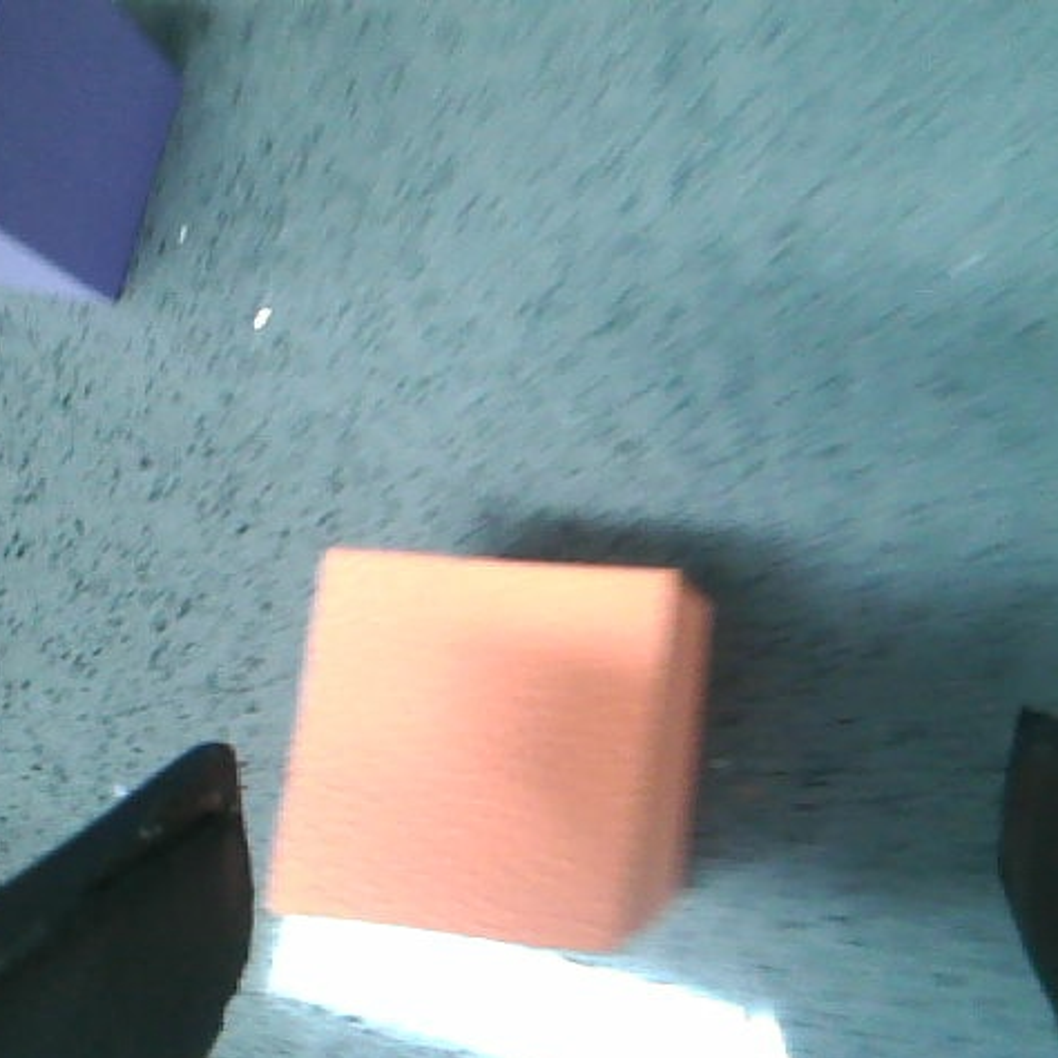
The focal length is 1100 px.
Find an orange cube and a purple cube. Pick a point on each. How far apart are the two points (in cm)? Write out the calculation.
Orange cube: at (489, 782), depth ≈ 17.1 cm
Purple cube: at (34, 101), depth ≈ 22.9 cm
Offset in the image plane ≈ 16.1 cm
Depth offset = 22.9 − 17.1 = 5.8 cm
Straight-line distance = √(offset in the image plane² + depth offset²) = √(16.1² + 5.8²) = 17.1 cm
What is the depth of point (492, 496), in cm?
24.5
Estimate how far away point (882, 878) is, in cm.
21.5
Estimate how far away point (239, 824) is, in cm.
11.0
